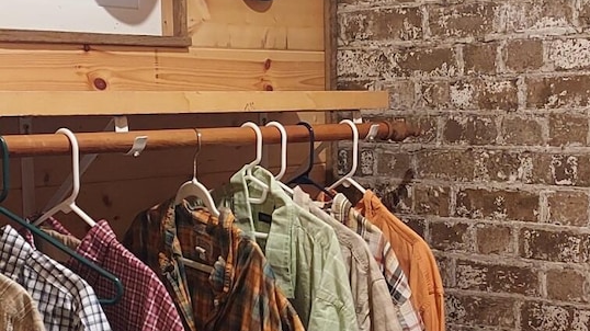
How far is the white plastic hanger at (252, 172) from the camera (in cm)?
204.5
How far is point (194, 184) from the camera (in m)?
1.964
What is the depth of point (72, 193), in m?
1.716
